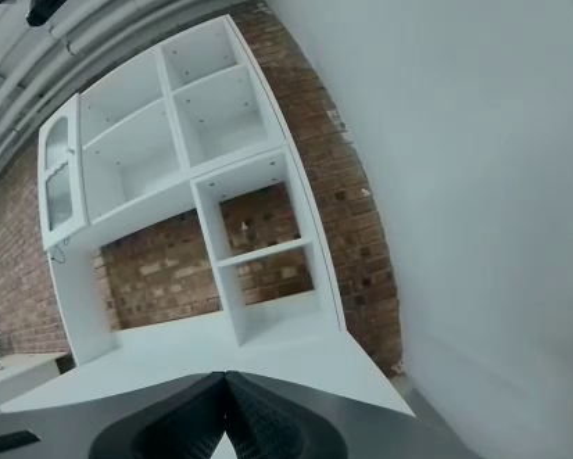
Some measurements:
pixel (275, 143) to pixel (179, 322) straight line (mm): 722
pixel (232, 297) camera range (mm): 552
straight-line distance pixel (221, 315) to pixel (375, 370) (mm): 574
pixel (221, 315) or pixel (317, 276) in front: pixel (317, 276)
depth of pixel (179, 322) (mm): 693
depth to pixel (275, 143) (mm): 550
range pixel (326, 171) to pixel (317, 276) (mm): 459
camera-to-pixel (375, 370) distance (mm): 294
